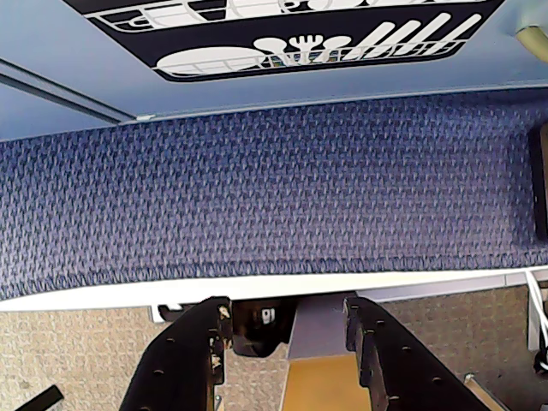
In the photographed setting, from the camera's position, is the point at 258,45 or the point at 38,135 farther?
the point at 38,135

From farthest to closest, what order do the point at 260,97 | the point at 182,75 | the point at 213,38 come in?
the point at 260,97 > the point at 182,75 > the point at 213,38

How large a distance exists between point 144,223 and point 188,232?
0.031 m

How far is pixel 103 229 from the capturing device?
14.81 inches

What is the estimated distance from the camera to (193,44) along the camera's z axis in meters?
0.232

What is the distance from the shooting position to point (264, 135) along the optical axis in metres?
0.369

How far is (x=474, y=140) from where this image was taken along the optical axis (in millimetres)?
366

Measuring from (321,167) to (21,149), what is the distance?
205mm

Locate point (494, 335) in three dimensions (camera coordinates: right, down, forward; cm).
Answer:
(27.4, 18.1, 75.0)

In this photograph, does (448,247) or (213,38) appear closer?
(213,38)

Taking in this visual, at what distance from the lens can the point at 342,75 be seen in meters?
0.305

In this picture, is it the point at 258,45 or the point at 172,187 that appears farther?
the point at 172,187

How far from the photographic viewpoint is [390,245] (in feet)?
1.224

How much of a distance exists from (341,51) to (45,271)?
25.9 centimetres

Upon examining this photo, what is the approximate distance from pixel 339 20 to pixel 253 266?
0.198 meters

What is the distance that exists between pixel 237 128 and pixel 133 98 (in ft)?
0.264

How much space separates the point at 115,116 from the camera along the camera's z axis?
34.7cm

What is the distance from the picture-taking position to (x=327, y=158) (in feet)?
1.211

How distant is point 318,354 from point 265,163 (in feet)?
0.571

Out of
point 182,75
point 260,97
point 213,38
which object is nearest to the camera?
point 213,38

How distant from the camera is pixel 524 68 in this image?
0.322 m

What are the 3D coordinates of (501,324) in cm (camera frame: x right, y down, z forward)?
(28.3, 16.6, 74.7)

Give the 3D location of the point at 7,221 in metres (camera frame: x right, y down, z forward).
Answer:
(-0.200, 0.013, 0.379)
